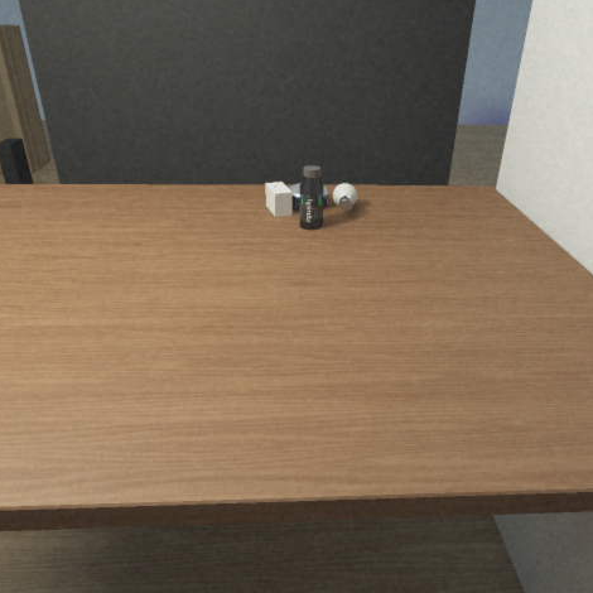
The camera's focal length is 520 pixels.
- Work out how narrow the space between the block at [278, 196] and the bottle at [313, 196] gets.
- Approx. 0.044 m.
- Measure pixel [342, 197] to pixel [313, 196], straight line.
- Approx. 0.107 m.
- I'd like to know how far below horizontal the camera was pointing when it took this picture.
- Approx. 30°.
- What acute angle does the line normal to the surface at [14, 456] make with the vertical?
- Approx. 0°.
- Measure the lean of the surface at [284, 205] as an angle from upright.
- Approx. 0°.
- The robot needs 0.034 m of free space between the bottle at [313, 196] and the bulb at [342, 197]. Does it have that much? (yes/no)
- Yes.
